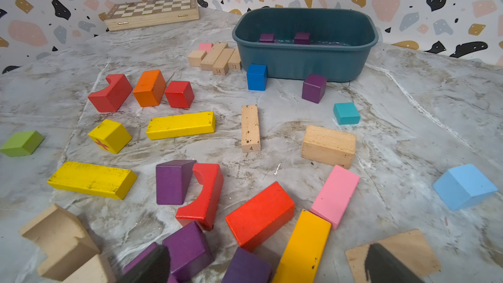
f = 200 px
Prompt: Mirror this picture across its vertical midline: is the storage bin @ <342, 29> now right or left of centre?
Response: left

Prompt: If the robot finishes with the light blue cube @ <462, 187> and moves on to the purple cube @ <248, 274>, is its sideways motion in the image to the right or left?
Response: left

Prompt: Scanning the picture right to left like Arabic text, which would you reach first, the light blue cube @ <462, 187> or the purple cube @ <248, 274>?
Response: the light blue cube

